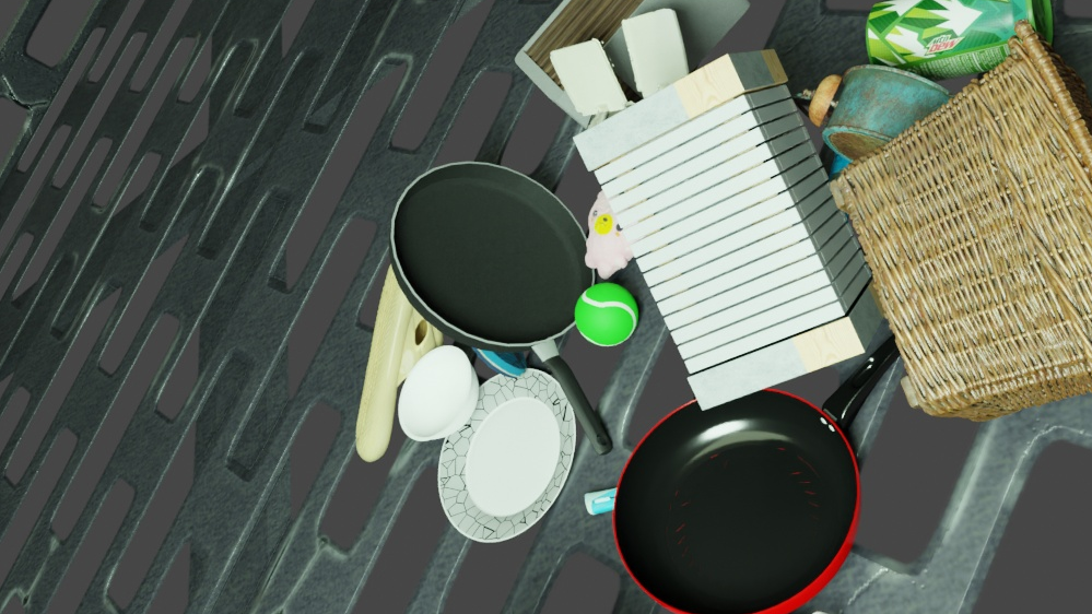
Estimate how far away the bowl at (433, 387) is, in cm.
111.4
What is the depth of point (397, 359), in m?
1.150
